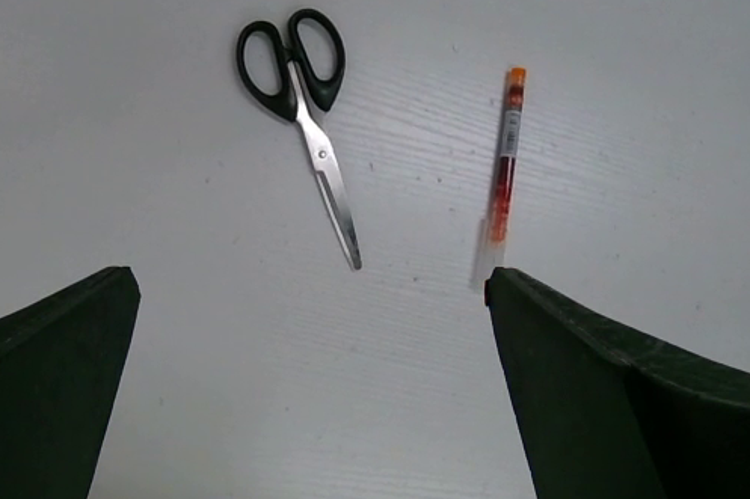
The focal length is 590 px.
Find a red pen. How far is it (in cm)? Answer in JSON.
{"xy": [500, 205], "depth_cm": 36.7}
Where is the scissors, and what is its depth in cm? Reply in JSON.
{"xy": [288, 104], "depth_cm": 34.6}
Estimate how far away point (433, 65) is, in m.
0.366
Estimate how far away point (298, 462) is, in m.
0.341
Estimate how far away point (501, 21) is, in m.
0.375
